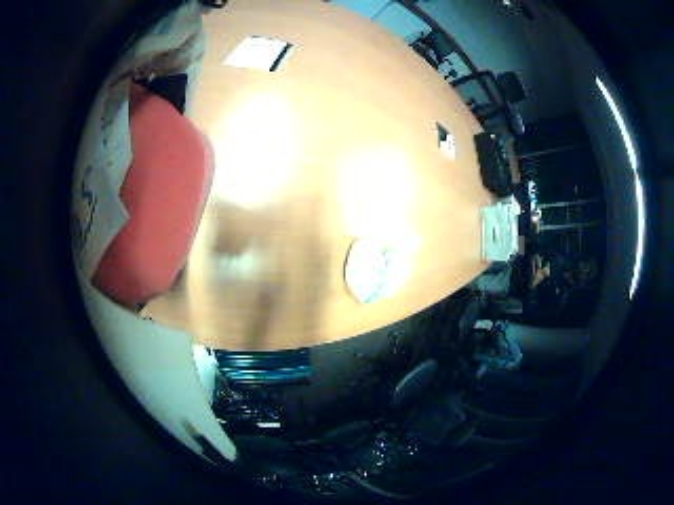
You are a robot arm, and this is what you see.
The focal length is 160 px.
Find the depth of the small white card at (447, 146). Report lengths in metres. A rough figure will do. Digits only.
0.63
